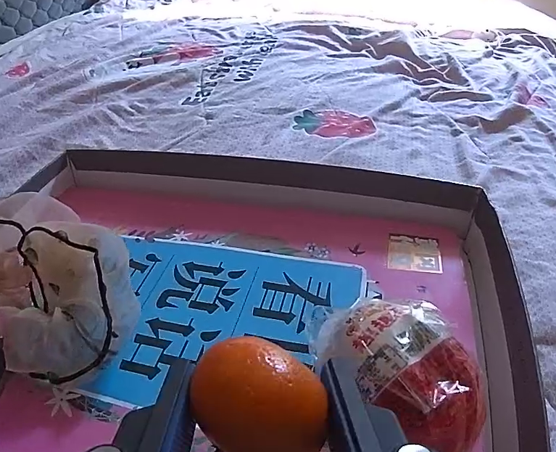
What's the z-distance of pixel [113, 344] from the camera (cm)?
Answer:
18.3
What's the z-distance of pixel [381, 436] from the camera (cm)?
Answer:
8.1
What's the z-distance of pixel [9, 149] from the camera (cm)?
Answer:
35.8
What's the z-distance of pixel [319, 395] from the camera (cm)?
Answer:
10.0
